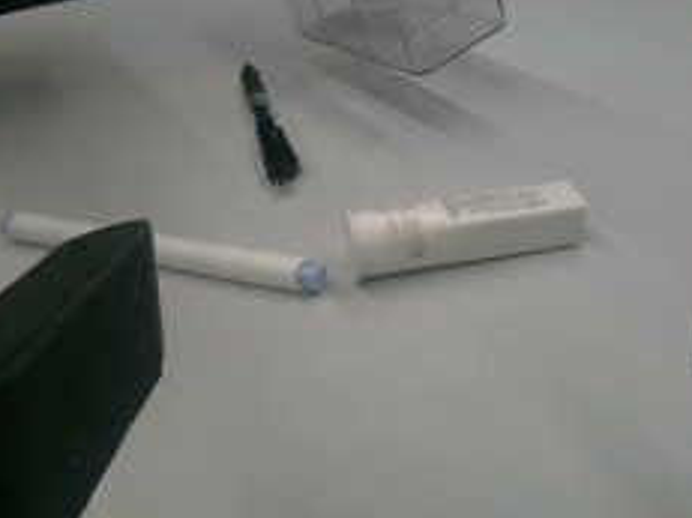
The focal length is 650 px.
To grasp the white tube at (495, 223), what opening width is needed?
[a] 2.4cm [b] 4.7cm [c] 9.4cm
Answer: [a] 2.4cm
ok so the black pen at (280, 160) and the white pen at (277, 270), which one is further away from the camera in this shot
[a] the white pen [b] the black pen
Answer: [b] the black pen
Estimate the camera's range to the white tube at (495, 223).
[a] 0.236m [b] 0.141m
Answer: [a] 0.236m
